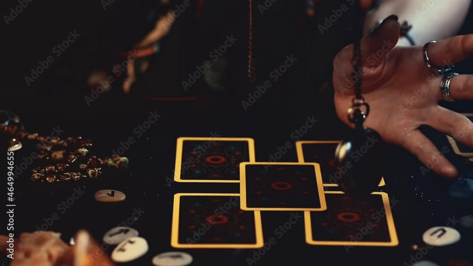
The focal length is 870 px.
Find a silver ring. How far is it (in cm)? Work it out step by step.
Pixel: (433, 66)
Edges: (424, 45), (444, 73)
Span in pixels = √((444 - 424)² + (73 - 45)²) = 34 px
Physical span ≈ 2.5 cm
Depth = focal length · physical span / span in pixels = 870 · 2.5 / 34 = 64.0 cm
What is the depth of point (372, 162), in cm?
57.5
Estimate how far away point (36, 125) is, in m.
0.696
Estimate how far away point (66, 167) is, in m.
0.643
